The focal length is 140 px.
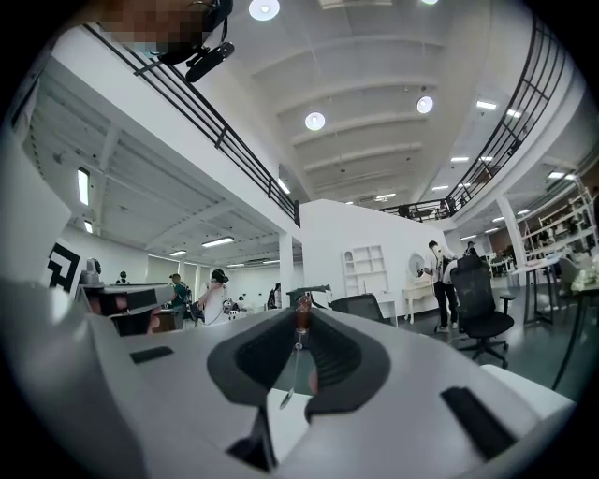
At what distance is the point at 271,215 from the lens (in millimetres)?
2920

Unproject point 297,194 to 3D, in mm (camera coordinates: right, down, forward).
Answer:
(-246, -2297, 7026)

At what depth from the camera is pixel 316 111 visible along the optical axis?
4081mm

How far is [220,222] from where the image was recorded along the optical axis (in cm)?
320.6

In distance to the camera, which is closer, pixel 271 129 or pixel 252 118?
pixel 252 118

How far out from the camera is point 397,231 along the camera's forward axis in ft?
11.568

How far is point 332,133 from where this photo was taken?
16.246 feet

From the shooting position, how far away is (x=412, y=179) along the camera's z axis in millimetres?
7187

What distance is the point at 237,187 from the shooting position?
1997 millimetres

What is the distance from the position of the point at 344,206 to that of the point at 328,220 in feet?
2.223

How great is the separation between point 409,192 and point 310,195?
710.4cm

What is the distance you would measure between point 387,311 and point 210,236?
17.273ft

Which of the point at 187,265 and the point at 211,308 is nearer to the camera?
the point at 211,308

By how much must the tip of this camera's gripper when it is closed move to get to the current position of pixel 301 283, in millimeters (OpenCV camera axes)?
(1, 1889, 5948)

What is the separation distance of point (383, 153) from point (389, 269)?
5.732 meters

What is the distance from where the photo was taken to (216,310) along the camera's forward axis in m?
1.802

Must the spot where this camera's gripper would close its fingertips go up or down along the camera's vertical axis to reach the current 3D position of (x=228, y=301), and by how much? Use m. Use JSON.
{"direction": "down", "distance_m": 0.911}

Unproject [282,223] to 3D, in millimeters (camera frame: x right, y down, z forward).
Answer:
(-475, -381, 3353)

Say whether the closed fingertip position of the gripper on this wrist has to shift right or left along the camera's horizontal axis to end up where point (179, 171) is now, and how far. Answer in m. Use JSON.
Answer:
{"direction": "left", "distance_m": 1.811}

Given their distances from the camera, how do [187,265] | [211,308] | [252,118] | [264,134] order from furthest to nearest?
[187,265], [264,134], [252,118], [211,308]

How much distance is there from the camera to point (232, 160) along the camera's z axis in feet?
6.802

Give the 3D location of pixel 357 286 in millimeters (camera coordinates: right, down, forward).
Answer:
(1425, 1218, 3358)

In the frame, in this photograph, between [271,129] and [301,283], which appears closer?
[271,129]

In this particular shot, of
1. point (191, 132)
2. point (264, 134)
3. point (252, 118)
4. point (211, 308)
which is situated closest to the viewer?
point (191, 132)

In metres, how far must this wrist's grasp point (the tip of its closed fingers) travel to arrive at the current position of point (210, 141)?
2.616

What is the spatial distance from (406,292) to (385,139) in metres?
6.324

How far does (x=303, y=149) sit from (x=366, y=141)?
285.4cm
